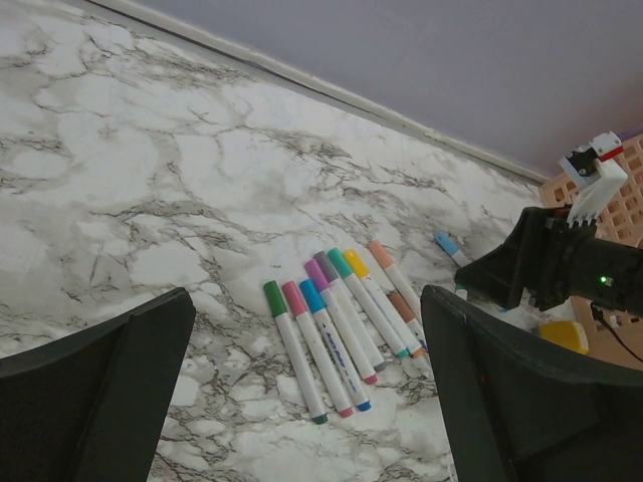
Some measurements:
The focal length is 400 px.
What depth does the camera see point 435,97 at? 53.0 cm
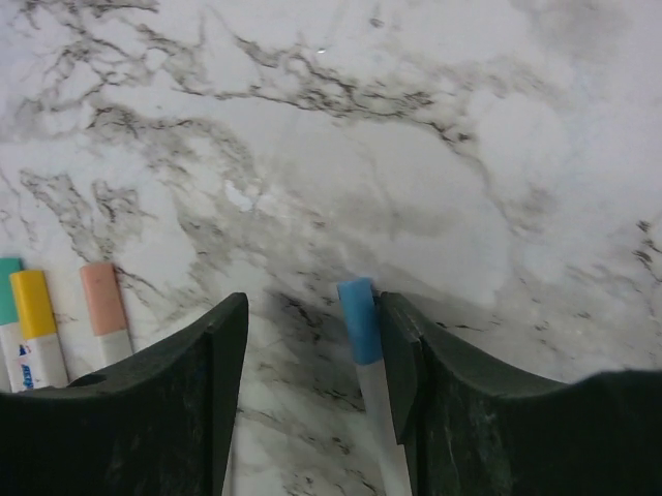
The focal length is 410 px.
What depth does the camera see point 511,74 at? 14.0 cm
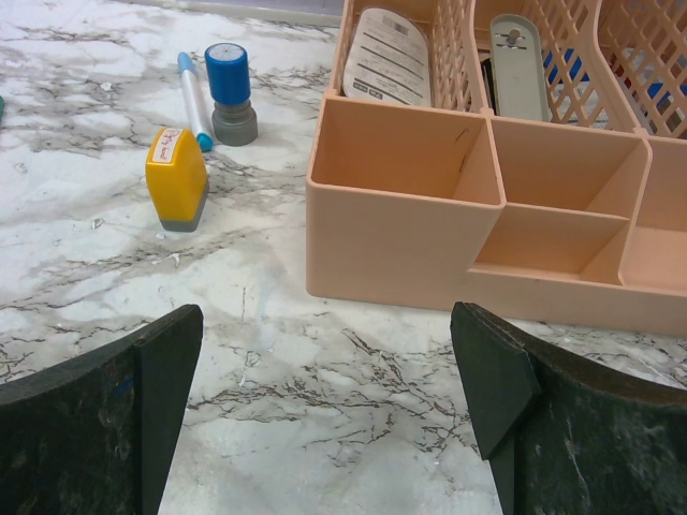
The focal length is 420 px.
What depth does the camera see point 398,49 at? 36.7 cm
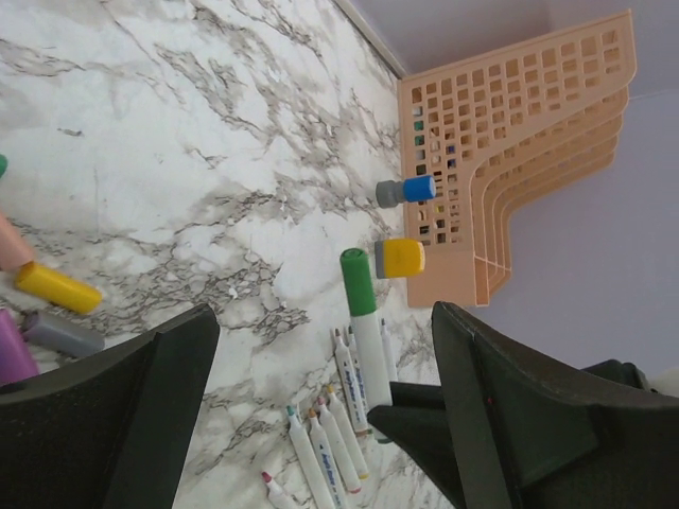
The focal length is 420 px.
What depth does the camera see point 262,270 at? 30.1 cm
